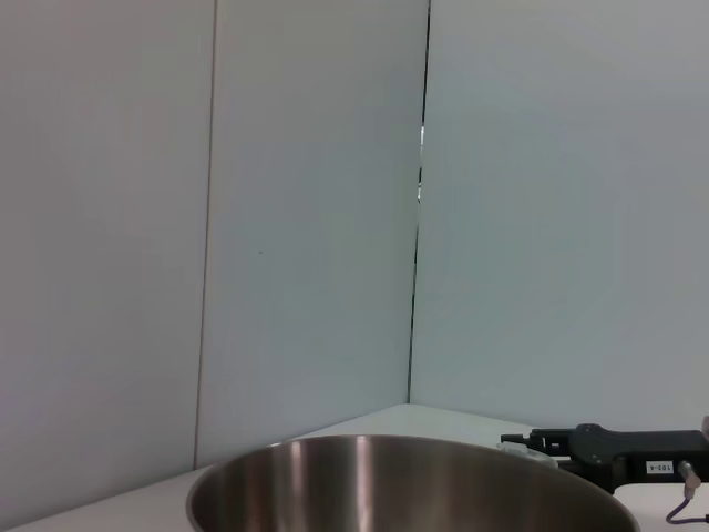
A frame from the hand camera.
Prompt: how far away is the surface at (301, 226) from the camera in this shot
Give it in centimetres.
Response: The surface at (301, 226) sits about 75.4 centimetres away.

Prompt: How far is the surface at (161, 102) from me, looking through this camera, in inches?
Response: I'd estimate 23.1 inches.

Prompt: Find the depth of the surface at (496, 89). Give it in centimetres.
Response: 90.2 centimetres or so.

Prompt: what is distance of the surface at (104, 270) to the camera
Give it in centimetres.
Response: It's about 55.1 centimetres away.

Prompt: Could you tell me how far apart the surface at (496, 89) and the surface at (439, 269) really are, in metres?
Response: approx 0.255 metres

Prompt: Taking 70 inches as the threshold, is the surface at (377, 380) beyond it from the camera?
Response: Nope.

